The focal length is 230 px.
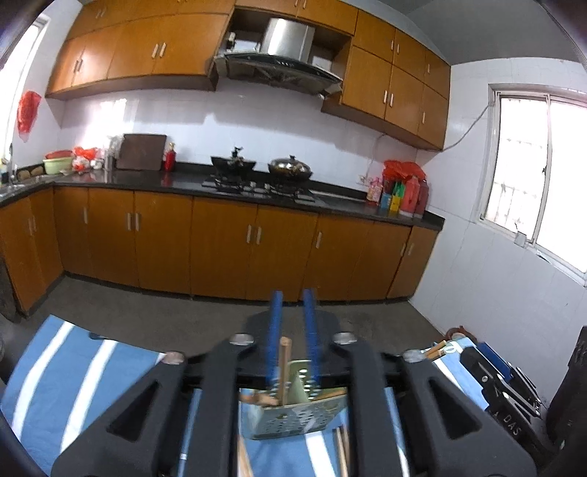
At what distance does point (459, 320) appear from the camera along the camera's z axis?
1.360 metres

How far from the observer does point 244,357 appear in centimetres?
7.1

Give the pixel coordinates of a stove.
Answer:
(255, 187)

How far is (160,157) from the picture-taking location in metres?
1.452

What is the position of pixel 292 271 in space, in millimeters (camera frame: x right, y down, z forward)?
(-3, 220, 1488)

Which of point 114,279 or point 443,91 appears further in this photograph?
point 443,91

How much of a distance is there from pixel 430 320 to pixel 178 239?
208.4 centimetres

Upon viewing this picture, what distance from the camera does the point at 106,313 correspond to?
3.247ft

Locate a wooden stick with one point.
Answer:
(284, 367)

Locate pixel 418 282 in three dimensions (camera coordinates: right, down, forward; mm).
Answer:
(1171, 410, 1855)

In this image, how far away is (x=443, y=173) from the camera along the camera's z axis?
166.2 centimetres

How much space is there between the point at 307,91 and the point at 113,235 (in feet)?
5.759

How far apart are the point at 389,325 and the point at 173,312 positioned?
1555mm

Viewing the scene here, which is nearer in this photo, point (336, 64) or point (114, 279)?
point (114, 279)

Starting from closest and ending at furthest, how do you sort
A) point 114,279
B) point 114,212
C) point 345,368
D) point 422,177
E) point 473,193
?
point 345,368
point 114,212
point 114,279
point 473,193
point 422,177

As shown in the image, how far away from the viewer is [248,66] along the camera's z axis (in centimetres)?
115.4

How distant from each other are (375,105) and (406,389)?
5.839 ft

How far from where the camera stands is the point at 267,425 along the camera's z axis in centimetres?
22.3

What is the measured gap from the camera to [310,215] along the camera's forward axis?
4.495 ft

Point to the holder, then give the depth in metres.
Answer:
[294,411], 0.208 metres
